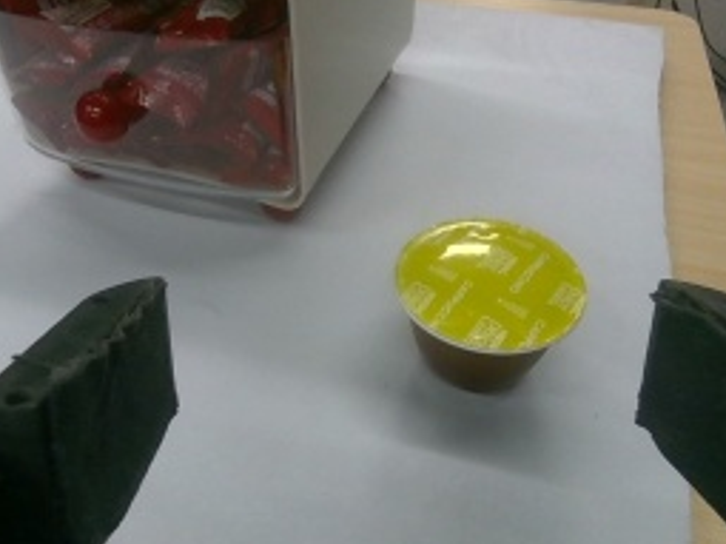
Tell me how far into the scene pixel 593,69 sits, measured from the camera. Tell me briefly.
=> The distance from the camera to pixel 593,69 is 353 millimetres.
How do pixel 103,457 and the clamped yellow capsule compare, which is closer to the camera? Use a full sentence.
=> I don't see any clamped yellow capsule in this image.
